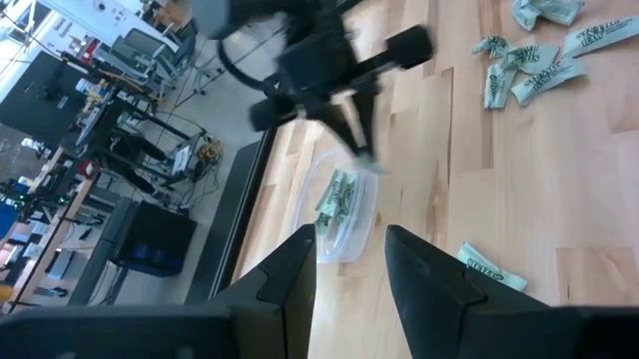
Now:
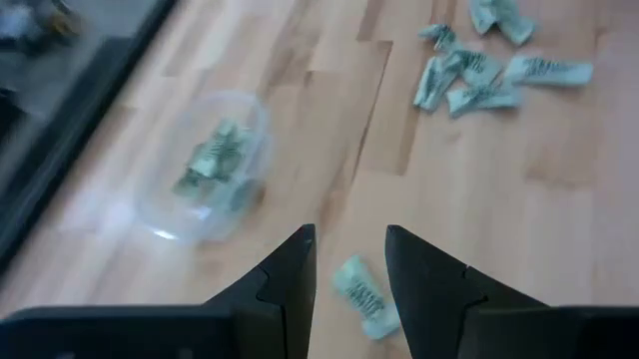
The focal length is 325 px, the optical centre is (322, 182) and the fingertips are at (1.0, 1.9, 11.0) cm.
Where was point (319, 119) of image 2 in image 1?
[408, 147]
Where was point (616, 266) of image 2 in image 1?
out of view
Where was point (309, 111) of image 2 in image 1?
[399, 144]
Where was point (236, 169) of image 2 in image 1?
[353, 203]
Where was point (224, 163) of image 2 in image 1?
[345, 201]
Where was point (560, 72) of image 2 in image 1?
[617, 29]
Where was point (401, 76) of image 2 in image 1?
[467, 90]
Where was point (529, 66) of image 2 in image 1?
[584, 37]
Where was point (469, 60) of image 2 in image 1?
[524, 54]
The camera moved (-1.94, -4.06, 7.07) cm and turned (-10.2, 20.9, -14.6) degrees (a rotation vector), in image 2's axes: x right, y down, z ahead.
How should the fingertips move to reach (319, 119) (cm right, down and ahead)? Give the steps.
In image 1: (408, 147)
Lens distortion: small
Without the rotation = (408, 147) rotated by (10.2, -20.9, 14.6) degrees = (303, 97)
Shift in y = 97 - 119 = -22 px
Pixels from centre = 97 - 182 = -85 px
Depth = (focal length * move down - pixels from centre * move ahead) / shift = (325 * (-4.06) - (-85) * 7.07) / (-22) = (-1319.5 - (-600.95)) / (-22) = -718.55 / (-22) = 32.7 cm
Right of the camera = (x - centre x) * depth / focal length = (319 - 322) * 32.7 / 325 = -0.3 cm
Down from the camera = (y - centre y) * depth / focal length = (119 - 182) * 32.7 / 325 = -6.3 cm
Offset = (right, down, depth) - fingertips = (-0.3, -6.3, 32.7) - (1.0, 1.9, 11.0) = (-1.3, -8.2, 21.7) cm
Would the fingertips close on that exact spot? no
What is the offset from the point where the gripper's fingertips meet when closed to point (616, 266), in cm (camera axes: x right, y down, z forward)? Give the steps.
In image 1: out of view, so can't triangulate
Estimated depth ≈ 20.6 cm
Right of the camera ≈ 18.9 cm
Down from the camera ≈ 5.4 cm
Offset = (right, down, depth) - fingertips = (18.9, 5.4, 20.6) - (1.0, 1.9, 11.0) = (17.9, 3.5, 9.6) cm
Would the fingertips close on that exact spot? no
